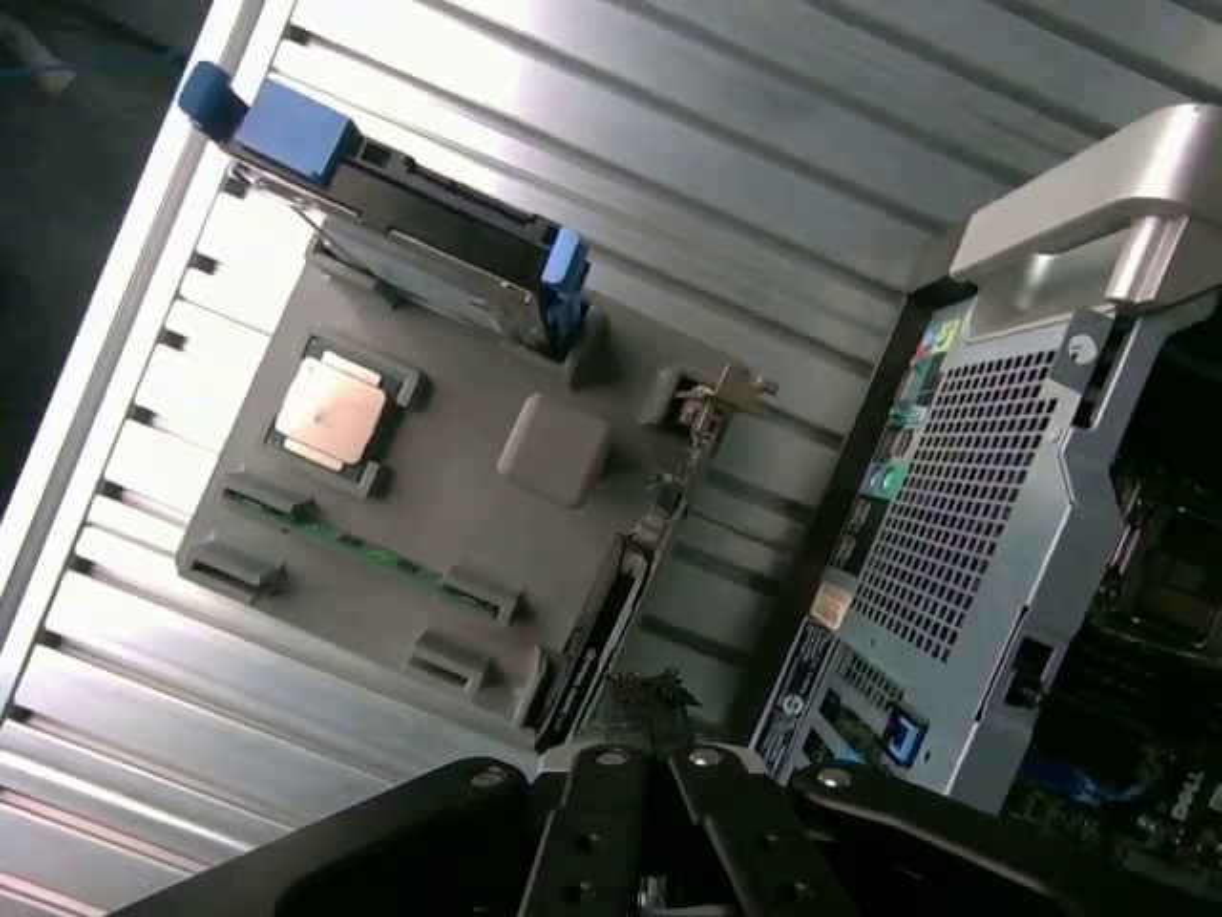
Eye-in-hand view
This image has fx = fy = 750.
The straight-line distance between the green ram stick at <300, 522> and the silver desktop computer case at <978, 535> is 28.0 centimeters.
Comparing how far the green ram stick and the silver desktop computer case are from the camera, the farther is the green ram stick.
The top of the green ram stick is 3.4 centimeters above the table.
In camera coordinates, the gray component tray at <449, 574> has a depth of 34.9 centimeters.
